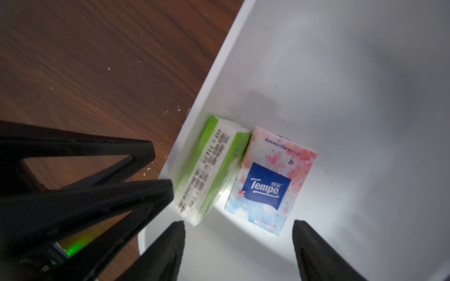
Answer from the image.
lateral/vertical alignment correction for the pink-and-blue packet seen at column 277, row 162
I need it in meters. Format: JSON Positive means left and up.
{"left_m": -0.035, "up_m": 0.014}
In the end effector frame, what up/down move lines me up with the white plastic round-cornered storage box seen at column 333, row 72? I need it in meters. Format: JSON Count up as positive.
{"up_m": 0.076}
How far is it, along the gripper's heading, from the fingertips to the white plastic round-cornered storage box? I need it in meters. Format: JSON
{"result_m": 0.089}
